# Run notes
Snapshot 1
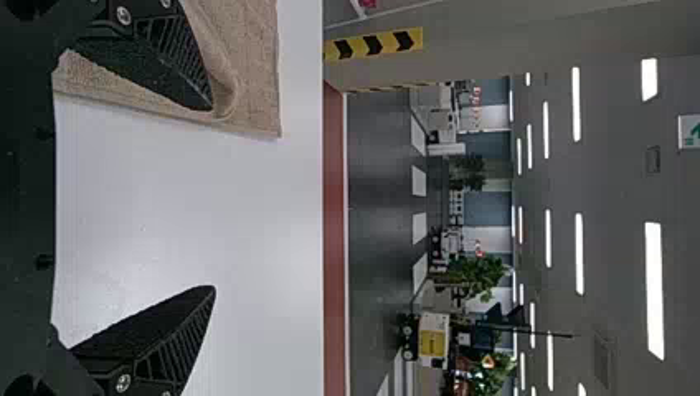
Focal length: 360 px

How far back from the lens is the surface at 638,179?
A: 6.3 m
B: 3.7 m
B
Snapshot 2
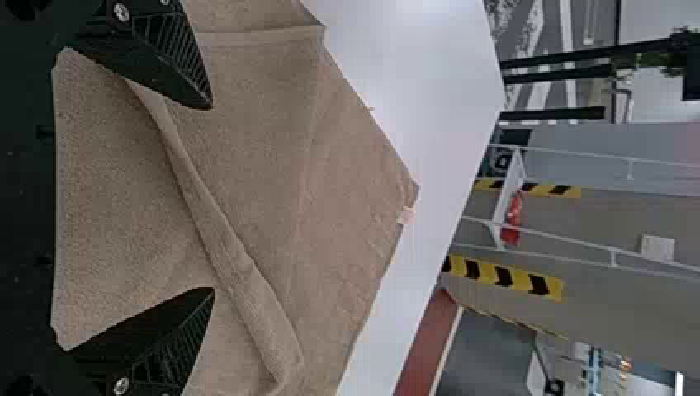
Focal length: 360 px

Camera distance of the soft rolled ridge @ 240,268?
0.3 m
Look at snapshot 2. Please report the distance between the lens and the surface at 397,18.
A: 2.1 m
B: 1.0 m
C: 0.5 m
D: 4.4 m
C
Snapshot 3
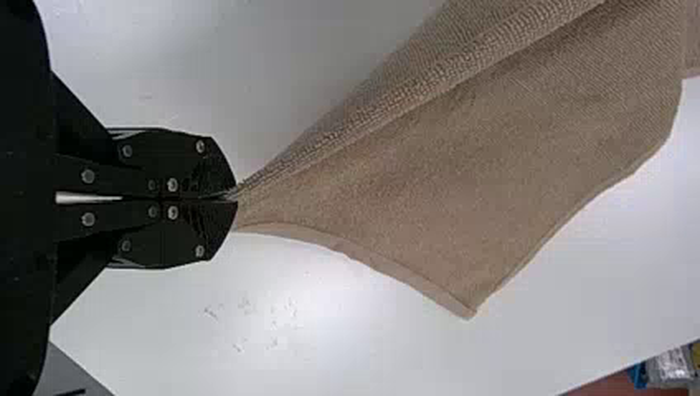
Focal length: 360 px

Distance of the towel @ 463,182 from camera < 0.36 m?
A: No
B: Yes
B
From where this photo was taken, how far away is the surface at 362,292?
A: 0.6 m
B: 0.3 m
B
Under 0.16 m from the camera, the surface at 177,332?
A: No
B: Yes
A
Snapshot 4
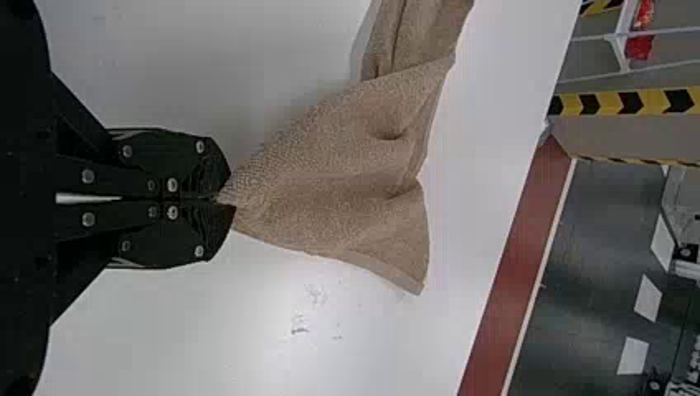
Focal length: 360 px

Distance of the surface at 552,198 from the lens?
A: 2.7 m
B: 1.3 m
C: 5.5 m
A
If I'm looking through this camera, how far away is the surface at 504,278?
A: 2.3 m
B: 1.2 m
A
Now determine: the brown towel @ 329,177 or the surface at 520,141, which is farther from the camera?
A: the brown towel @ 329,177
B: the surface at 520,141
B
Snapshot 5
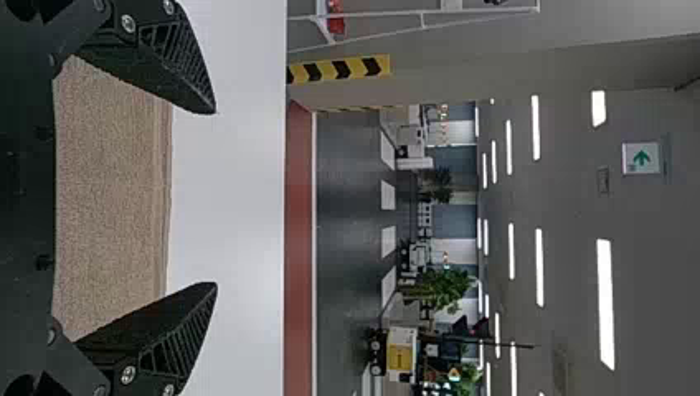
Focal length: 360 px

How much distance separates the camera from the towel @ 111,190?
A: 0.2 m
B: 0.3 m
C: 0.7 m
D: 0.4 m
B
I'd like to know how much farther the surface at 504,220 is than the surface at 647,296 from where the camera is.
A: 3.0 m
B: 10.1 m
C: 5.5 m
C
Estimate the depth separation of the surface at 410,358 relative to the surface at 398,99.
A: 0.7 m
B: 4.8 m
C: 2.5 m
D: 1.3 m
C
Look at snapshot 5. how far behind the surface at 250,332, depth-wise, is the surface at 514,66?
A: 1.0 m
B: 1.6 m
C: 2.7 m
B
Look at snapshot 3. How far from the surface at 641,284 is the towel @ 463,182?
0.3 m
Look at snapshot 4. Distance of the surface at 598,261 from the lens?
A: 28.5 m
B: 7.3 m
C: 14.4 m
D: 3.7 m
D
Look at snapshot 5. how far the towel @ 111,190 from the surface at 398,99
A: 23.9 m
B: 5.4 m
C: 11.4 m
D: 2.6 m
D
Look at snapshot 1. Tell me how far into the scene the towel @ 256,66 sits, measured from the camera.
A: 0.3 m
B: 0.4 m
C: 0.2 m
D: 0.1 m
B
